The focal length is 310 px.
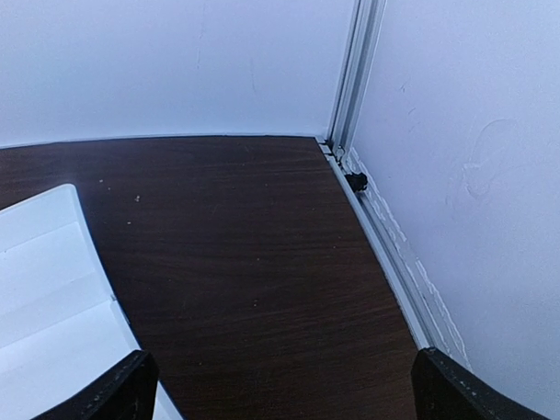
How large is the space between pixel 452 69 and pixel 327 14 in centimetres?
19.6

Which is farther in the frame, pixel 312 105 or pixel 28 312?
pixel 312 105

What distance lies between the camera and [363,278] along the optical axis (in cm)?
25.0

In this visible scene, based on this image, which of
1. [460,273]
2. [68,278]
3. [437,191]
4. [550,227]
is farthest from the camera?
[437,191]

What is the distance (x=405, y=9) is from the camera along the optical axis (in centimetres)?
29.2

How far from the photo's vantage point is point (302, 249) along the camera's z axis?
26.8 centimetres

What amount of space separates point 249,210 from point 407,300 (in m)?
0.173

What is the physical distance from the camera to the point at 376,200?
1.293 ft

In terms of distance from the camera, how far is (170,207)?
0.288 meters

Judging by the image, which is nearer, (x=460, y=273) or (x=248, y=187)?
(x=460, y=273)

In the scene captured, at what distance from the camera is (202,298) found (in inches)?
8.58

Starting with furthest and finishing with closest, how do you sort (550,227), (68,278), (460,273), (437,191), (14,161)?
1. (14,161)
2. (437,191)
3. (460,273)
4. (68,278)
5. (550,227)

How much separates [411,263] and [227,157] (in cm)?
24.3

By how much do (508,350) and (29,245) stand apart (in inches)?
16.10

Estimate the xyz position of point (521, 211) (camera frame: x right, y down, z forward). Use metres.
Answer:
(0.176, 0.002, 0.180)

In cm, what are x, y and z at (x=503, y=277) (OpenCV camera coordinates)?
(17.3, 5.3, 19.6)

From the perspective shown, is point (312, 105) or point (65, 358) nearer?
point (65, 358)

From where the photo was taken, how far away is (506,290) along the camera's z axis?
7.53 inches

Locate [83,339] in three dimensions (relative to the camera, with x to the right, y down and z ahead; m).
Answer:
(-0.133, 0.088, 0.170)

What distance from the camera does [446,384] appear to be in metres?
0.070

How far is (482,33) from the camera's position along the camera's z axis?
0.637ft

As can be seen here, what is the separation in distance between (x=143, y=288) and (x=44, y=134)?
342 mm

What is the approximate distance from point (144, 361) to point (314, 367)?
132 mm
